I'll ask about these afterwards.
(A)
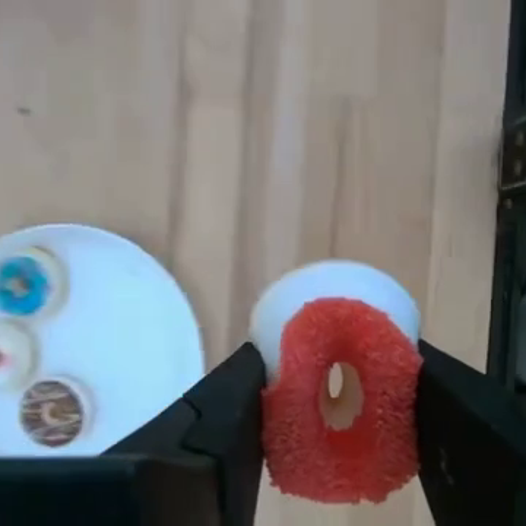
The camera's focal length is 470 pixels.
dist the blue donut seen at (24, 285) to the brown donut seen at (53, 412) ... 9 centimeters
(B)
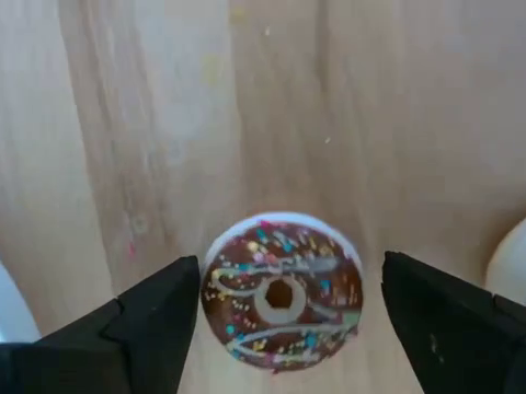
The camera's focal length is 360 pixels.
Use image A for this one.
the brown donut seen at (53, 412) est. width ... 4 centimeters
